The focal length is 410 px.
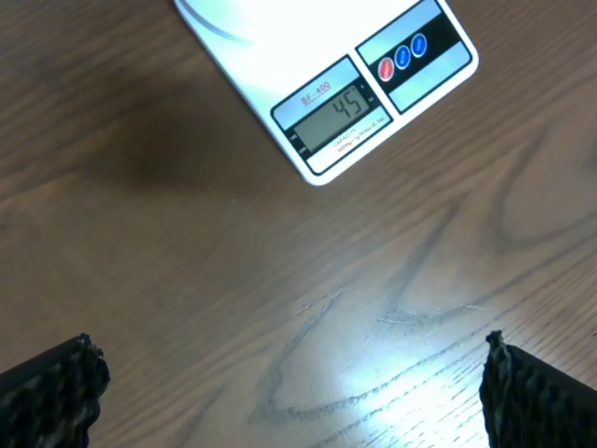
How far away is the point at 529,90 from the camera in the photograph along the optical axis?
29.9 cm

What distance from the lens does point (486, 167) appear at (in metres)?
0.295

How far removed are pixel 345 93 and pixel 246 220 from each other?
0.111m

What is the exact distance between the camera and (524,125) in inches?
11.72

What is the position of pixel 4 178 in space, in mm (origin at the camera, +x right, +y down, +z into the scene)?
(-206, -32, 280)

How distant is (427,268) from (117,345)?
0.736ft

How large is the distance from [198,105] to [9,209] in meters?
0.151

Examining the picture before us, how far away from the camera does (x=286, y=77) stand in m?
0.269

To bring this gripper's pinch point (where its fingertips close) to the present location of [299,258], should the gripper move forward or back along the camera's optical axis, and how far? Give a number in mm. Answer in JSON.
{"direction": "forward", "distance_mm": 191}

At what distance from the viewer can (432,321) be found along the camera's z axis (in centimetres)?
28.8

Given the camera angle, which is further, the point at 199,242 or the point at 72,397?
the point at 199,242

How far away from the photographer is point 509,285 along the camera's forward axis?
0.957 ft

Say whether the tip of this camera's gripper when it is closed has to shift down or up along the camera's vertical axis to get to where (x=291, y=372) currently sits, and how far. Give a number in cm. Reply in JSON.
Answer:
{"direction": "down", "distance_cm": 7.0}

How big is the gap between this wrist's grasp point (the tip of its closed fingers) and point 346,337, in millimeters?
198

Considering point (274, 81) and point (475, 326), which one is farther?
point (475, 326)

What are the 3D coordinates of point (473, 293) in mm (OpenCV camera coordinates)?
(126, 50, 290)

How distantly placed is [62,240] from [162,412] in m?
0.138

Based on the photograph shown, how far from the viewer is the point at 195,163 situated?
0.939 ft

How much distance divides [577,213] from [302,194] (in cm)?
20.4

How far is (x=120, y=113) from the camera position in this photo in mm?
286

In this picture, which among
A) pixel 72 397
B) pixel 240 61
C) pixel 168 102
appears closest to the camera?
pixel 72 397

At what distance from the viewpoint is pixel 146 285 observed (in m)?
0.281

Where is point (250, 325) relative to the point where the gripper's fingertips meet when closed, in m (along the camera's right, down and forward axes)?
(-0.032, 0.037, 0.187)

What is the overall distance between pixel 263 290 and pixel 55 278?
0.145 m

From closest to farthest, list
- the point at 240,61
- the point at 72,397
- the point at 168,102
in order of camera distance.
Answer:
the point at 72,397 < the point at 240,61 < the point at 168,102

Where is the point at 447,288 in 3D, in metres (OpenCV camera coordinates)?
(0.107, 0.046, 0.290)
